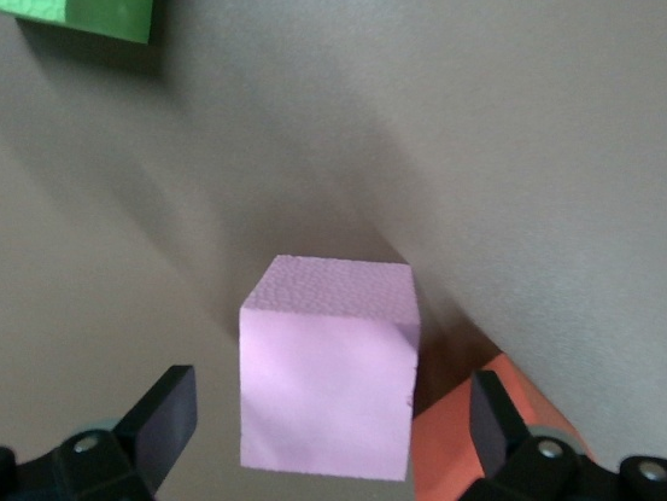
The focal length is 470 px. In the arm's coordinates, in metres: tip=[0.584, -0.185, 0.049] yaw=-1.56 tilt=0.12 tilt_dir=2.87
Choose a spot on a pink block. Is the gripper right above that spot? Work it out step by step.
Pink block: at (328, 343)
Going straight down, the gripper lands at: (333, 393)
Gap right in the picture ≈ -0.001 m
Gap up in the picture ≈ 0.022 m
Picture right, in the arm's axes = (cos(yaw), sin(yaw)) = (cos(-1.56), sin(-1.56)) = (0.011, -1.000)
Picture up, in the arm's axes = (-sin(yaw), cos(yaw)) = (1.000, 0.011)
Move = gap right * picture right + gap up * picture up = -0.001 * (0.011, -1.000) + 0.022 * (1.000, 0.011) = (0.022, 0.001) m
Target = tip + move = (0.584, -0.185) + (0.022, 0.001) = (0.606, -0.184) m
Distance to move = sqrt(0.022^2 + 0.001^2) = 0.022 m
Lined up (within 0.02 m)? 0.022 >= 0.02, so no
